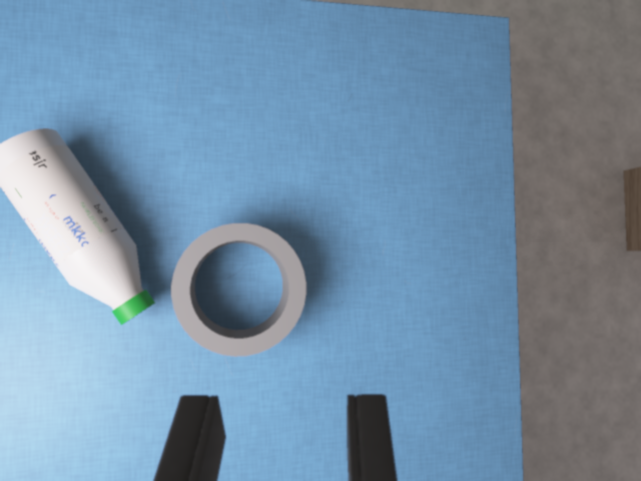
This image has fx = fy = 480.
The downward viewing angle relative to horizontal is 79°.
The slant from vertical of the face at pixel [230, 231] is 90°.
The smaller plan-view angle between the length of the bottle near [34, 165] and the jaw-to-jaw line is 57°.
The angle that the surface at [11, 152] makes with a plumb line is 85°.
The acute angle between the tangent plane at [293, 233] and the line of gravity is 90°.
